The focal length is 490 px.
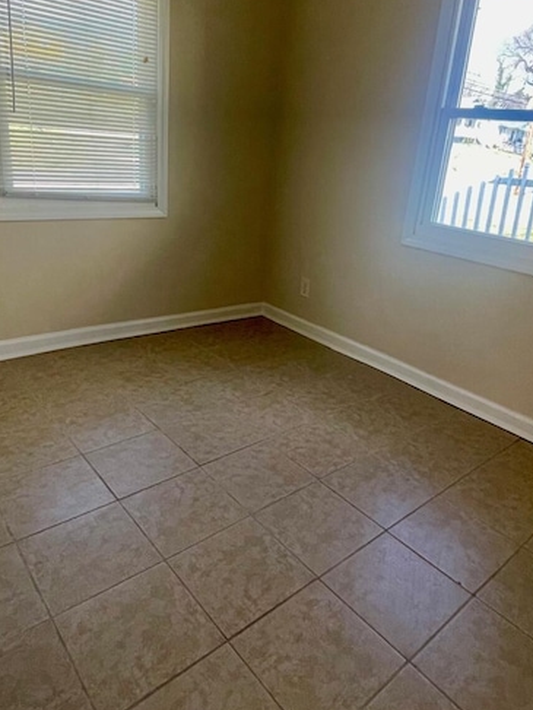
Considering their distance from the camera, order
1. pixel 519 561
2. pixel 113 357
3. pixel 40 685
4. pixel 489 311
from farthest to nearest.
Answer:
pixel 113 357 > pixel 489 311 > pixel 519 561 > pixel 40 685

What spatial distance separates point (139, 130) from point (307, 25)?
1238 millimetres

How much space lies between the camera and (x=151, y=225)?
9.98 ft

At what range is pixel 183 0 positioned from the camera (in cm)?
268

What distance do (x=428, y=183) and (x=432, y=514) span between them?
165cm

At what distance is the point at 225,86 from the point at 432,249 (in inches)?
65.1

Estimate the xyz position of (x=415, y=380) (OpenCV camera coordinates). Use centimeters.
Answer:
(86, 13, 278)

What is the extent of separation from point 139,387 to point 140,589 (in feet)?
4.11

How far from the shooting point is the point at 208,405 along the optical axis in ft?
8.08

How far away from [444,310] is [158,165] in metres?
1.85

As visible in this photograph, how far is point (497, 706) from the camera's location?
1.21 meters

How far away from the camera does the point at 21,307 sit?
276 cm

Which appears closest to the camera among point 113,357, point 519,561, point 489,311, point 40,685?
point 40,685

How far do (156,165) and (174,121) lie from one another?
0.28 m

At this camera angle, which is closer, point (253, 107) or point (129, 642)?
point (129, 642)

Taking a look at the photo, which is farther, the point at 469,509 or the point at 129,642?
the point at 469,509

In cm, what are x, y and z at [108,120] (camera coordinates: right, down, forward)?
(-85, -129, 268)

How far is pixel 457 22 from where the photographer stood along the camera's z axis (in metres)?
2.21

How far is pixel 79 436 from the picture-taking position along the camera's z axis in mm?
2175

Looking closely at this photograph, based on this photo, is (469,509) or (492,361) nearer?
(469,509)

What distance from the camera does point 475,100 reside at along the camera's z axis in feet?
7.36

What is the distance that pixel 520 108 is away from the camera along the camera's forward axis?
209 cm

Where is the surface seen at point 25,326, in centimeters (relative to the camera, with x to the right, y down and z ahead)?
(-131, -17, 281)
